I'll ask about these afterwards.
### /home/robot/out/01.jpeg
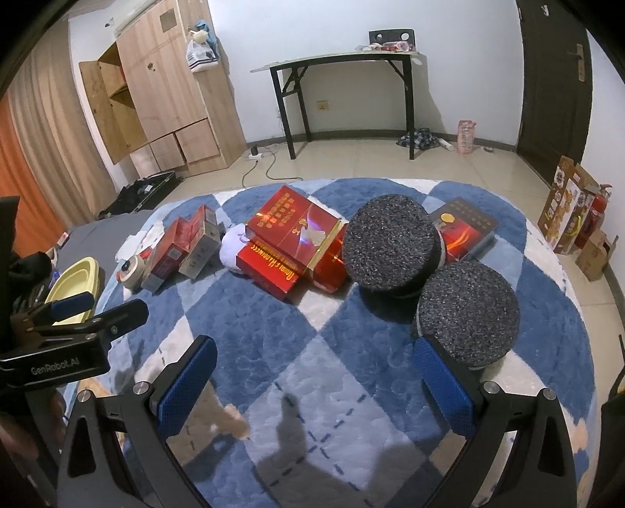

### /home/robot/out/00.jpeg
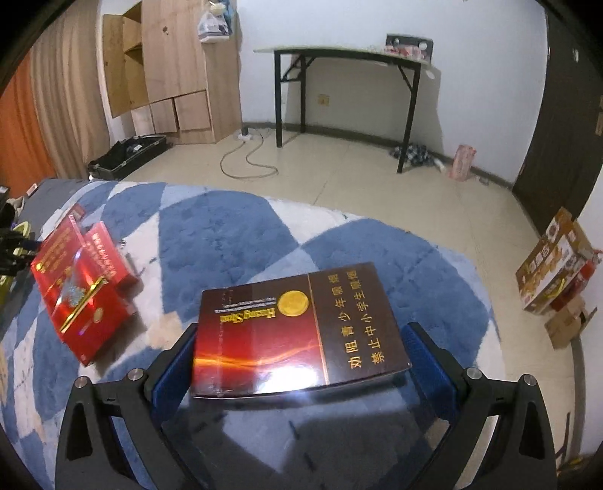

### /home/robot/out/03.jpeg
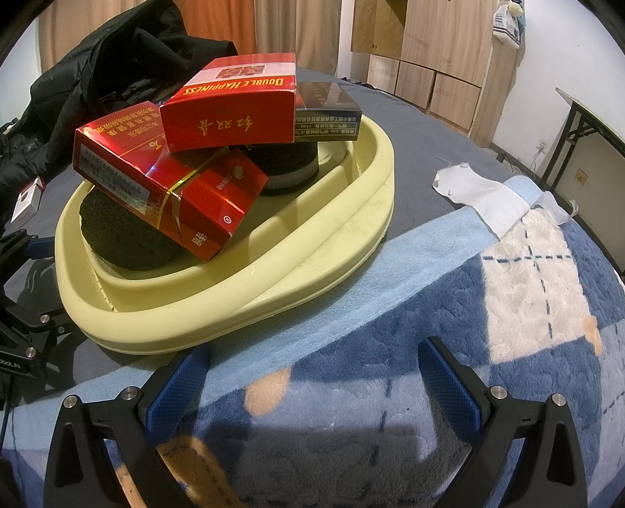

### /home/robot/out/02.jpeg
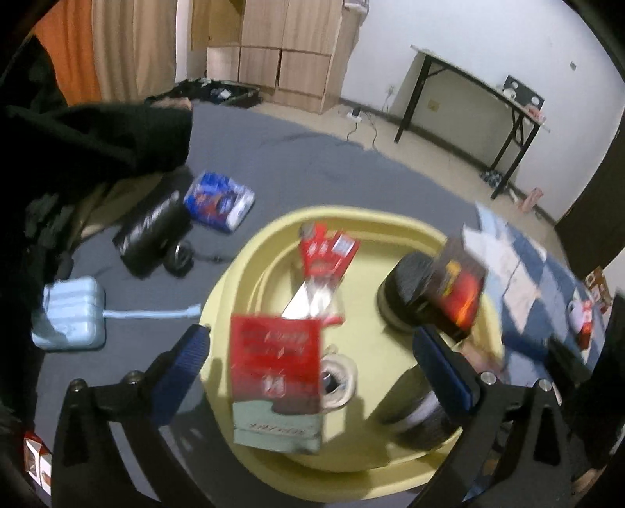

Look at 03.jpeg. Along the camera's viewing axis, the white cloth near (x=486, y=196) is 16 centimetres out.
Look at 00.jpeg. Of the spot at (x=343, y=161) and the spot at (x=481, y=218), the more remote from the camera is the spot at (x=343, y=161).
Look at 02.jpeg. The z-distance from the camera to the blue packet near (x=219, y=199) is 25 centimetres.
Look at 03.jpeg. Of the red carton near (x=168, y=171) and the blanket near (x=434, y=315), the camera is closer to the red carton.
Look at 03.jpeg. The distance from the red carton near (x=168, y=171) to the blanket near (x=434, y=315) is 13 centimetres.
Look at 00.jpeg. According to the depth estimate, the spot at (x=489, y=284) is 76 centimetres from the camera.
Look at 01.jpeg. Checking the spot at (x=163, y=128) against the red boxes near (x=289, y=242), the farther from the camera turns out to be the spot at (x=163, y=128).
